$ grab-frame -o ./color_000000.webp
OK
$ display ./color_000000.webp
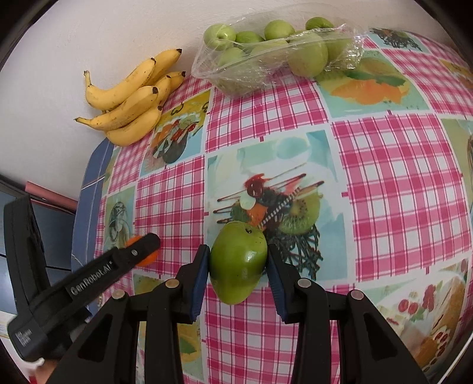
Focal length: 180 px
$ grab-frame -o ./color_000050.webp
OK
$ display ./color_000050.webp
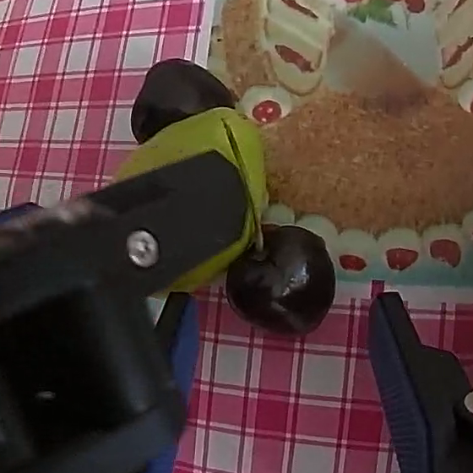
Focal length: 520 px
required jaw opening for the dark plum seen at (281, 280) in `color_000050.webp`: 2.7 cm.
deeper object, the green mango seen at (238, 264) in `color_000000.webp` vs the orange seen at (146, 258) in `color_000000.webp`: The orange.
